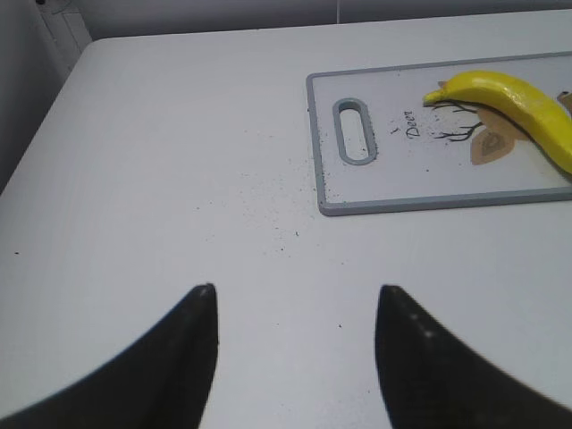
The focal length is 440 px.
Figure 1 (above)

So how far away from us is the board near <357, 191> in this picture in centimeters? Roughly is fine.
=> 43
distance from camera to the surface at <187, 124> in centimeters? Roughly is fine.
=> 52
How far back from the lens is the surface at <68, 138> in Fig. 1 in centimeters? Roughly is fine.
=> 52
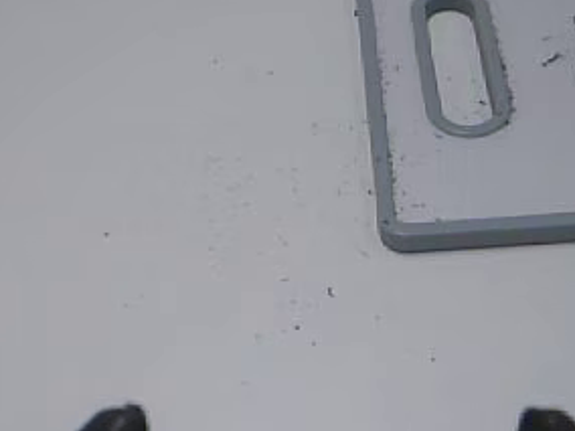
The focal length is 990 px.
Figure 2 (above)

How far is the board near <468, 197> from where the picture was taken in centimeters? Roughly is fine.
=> 43
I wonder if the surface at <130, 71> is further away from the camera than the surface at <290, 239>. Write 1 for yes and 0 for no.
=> 1
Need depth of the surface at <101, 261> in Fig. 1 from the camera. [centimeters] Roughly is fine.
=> 40
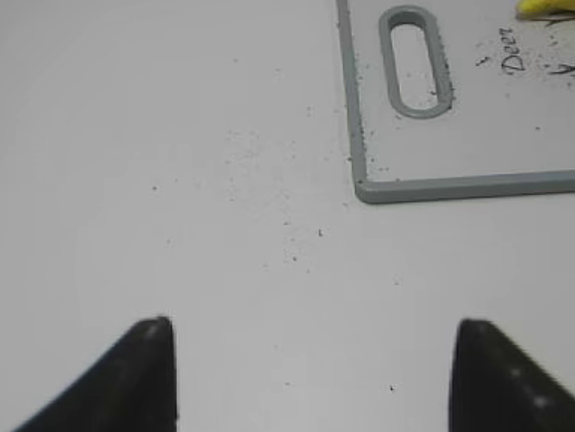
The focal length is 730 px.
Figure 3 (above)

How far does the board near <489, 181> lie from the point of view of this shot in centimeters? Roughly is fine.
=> 42
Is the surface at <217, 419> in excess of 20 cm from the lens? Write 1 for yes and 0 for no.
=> 1
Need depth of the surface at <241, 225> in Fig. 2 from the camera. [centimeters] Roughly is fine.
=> 44
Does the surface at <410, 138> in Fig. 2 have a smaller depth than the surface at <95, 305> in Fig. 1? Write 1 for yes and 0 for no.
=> 0
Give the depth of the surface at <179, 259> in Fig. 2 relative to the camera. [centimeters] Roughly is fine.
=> 43
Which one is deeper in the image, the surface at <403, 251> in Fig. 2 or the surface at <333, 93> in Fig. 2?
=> surface at <333, 93> in Fig. 2
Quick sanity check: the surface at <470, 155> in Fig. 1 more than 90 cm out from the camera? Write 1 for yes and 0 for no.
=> 0
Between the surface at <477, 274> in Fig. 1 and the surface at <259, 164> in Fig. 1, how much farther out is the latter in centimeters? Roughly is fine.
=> 10
